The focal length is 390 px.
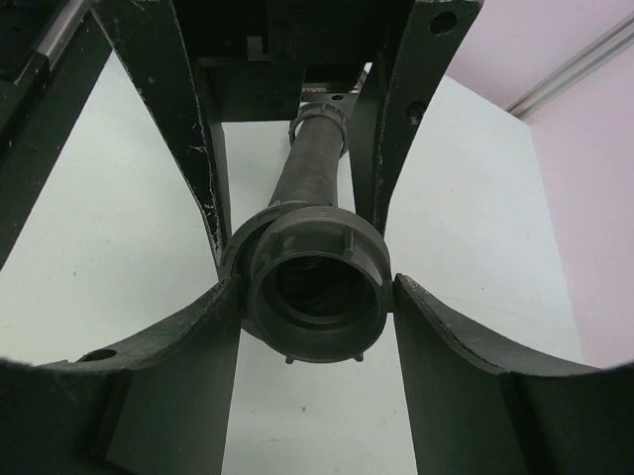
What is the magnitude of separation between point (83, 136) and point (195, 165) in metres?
0.253

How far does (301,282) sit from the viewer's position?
164 millimetres

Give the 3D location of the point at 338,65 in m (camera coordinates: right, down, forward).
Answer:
(0.009, -0.072, 0.166)

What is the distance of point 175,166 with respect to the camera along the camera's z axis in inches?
14.53

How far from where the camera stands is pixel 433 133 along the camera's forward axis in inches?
23.66

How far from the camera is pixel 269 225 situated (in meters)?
0.146

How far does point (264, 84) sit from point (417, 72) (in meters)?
0.069

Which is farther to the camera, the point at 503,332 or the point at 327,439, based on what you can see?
the point at 503,332

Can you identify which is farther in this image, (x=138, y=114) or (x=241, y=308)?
(x=138, y=114)

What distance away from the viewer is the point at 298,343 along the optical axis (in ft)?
0.521

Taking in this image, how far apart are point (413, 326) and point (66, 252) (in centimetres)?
28.9

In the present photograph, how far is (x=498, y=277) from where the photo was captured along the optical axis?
0.542 meters

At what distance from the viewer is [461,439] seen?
76 millimetres

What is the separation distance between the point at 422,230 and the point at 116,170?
357mm

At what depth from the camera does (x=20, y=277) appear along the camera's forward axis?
0.906 ft

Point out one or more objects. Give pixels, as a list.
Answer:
- ribbed tube (309,168)
- threaded ring (317,242)

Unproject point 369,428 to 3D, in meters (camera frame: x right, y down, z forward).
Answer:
(0.049, 0.186, 0.359)
